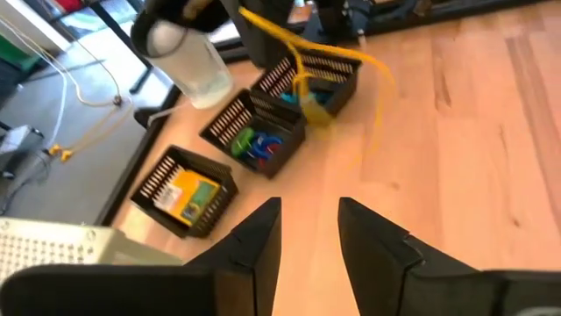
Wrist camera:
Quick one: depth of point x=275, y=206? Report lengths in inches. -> 4 inches
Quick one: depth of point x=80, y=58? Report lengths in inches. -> 148 inches
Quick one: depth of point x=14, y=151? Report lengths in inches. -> 110 inches
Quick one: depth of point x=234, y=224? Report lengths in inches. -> 16 inches
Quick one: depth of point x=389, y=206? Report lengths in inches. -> 13 inches
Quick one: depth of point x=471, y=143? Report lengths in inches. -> 13 inches
